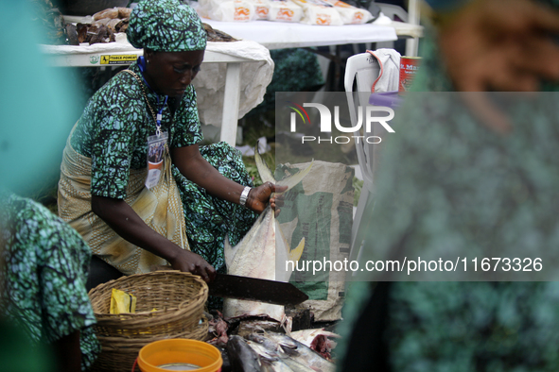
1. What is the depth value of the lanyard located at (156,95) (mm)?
It's about 2588 mm away.
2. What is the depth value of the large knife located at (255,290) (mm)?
It's about 2590 mm away.
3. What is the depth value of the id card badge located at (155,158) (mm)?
It's about 2667 mm away.
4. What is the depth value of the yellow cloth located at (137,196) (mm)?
It's about 2720 mm away.
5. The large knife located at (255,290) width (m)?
About 0.076 m, judging by the image.
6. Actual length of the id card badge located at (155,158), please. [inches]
Looks like 8.0 in.
